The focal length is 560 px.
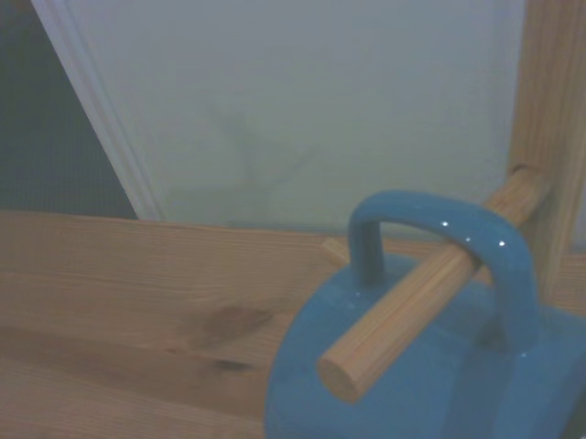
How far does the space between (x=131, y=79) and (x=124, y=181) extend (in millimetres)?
218

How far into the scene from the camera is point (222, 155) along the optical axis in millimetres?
852

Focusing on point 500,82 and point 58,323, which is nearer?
point 58,323

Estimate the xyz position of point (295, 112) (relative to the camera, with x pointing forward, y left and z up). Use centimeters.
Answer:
(75.3, -0.5, 14.8)

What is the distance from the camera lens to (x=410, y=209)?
119 mm

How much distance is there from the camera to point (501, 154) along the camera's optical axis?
692 mm

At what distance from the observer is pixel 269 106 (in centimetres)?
76.1

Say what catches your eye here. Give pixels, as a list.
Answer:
- peg (430, 288)

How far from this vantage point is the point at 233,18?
2.265ft

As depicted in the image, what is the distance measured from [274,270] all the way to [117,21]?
484 millimetres

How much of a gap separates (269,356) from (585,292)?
219 millimetres

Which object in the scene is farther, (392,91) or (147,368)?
(392,91)

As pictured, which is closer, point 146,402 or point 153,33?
point 146,402

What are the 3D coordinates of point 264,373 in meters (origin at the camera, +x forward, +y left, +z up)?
(0.381, 0.018, -0.103)

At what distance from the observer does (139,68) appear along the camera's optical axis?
0.795 m

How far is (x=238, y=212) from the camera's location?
93.2cm

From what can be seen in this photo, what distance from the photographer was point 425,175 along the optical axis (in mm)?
751
